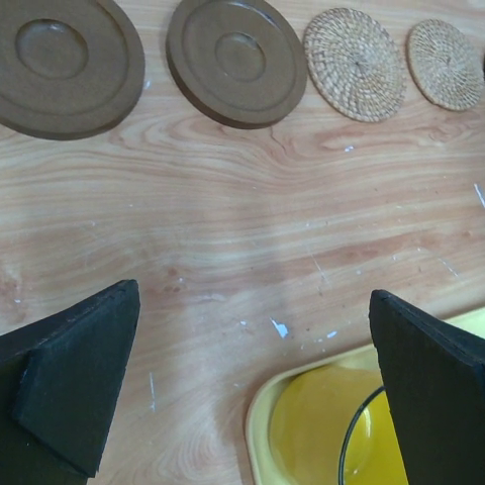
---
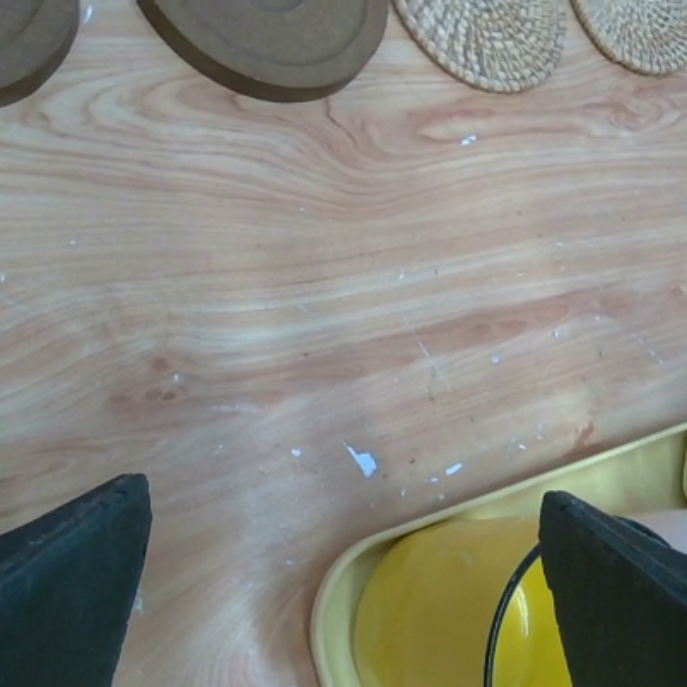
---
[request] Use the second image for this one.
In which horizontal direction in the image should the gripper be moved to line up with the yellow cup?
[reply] right
